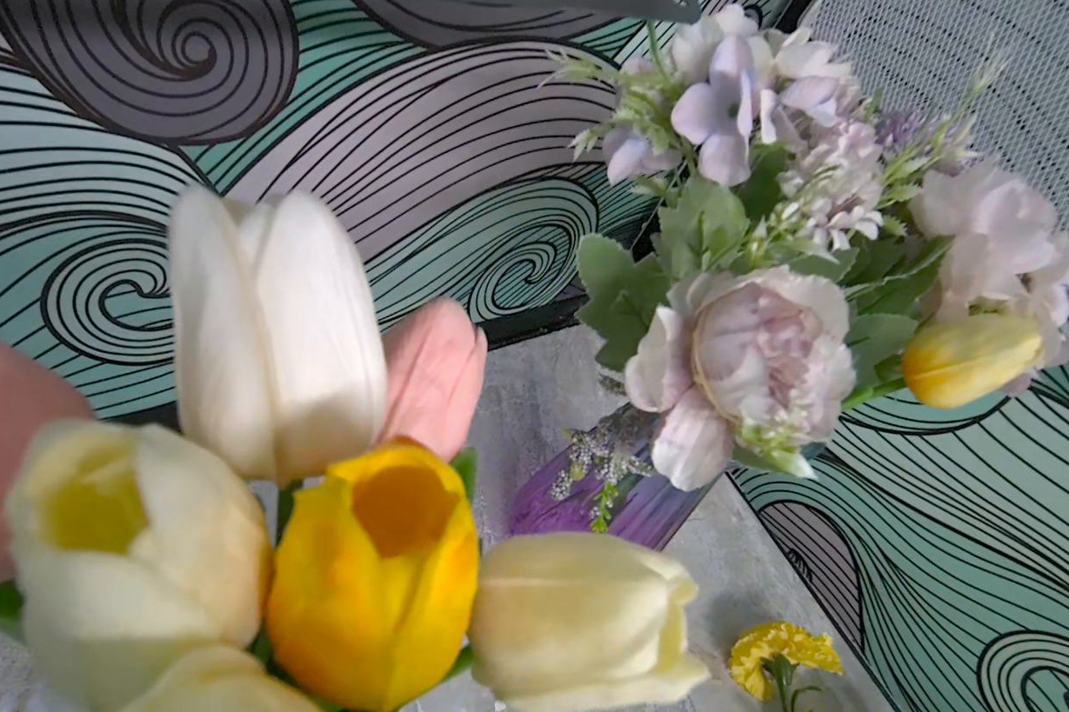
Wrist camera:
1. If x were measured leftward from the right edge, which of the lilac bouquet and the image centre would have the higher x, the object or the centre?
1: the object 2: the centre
2
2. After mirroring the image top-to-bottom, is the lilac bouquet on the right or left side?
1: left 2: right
2
